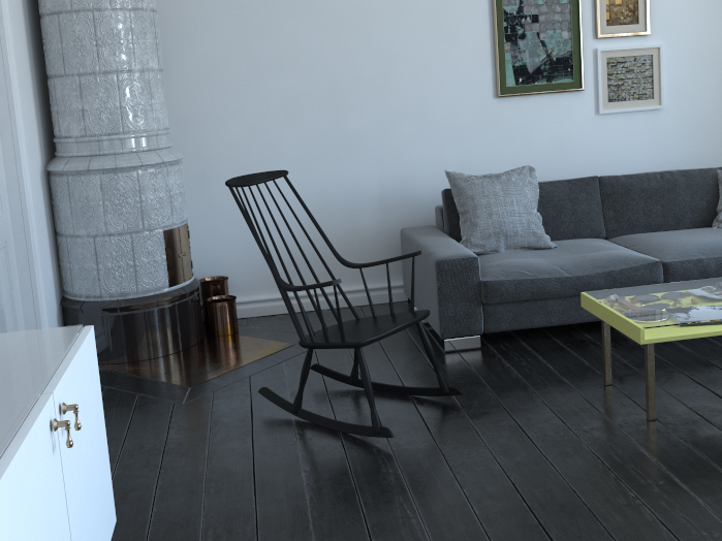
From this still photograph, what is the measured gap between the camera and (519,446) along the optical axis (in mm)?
3416

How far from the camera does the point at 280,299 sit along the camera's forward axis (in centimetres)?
558

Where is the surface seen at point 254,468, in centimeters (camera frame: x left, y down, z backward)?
(40, 74, -346)

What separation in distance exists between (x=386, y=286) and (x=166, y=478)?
2.51 metres

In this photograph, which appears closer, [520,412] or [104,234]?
[520,412]

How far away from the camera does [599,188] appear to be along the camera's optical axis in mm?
5353

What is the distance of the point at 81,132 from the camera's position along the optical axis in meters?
4.66

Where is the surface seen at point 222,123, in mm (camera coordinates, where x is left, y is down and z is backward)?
(816, -869, -5337)

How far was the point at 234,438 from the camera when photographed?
3.71 meters

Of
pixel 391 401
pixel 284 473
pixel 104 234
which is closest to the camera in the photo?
pixel 284 473

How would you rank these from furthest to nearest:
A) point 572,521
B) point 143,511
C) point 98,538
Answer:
point 143,511, point 572,521, point 98,538

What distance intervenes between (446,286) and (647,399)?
49.2 inches

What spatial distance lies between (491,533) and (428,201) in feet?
9.96

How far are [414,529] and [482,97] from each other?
3277mm

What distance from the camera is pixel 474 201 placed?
499 centimetres

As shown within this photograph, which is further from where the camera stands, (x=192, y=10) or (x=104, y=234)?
(x=192, y=10)

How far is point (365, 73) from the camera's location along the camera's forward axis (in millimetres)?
5388

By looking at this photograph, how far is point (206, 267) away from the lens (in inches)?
216

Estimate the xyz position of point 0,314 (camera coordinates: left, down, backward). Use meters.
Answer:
(1.55, 0.19, -3.97)

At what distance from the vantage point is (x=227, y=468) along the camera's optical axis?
3.43 metres

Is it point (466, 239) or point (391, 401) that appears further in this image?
point (466, 239)

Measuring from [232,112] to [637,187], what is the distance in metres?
2.44

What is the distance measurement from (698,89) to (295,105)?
8.41 ft
